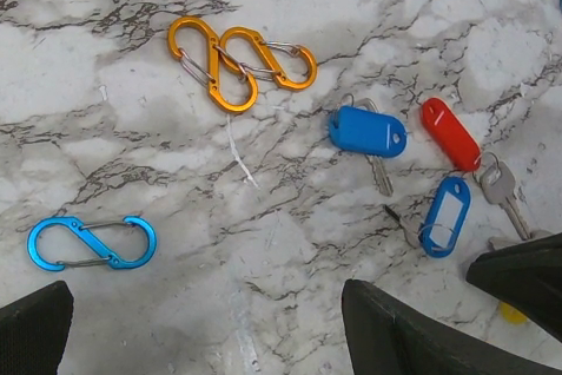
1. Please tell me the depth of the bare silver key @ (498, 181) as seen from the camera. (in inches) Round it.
roughly 11 inches
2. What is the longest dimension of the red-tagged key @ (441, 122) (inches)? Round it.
roughly 2 inches
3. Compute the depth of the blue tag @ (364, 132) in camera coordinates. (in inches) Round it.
roughly 9 inches
